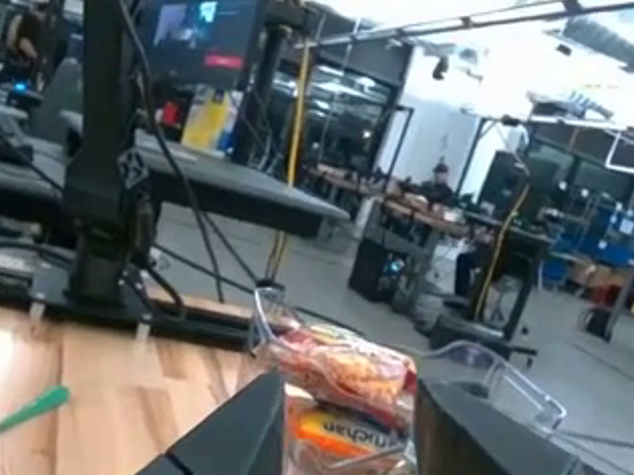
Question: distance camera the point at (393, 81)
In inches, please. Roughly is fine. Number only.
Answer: 201

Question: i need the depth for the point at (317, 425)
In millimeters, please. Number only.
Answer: 465

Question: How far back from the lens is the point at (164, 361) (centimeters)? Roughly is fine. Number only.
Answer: 58

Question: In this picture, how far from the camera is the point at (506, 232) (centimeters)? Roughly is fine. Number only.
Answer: 391

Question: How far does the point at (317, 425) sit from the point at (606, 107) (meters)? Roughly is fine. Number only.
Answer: 5.08

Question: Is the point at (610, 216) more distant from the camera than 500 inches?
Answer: No

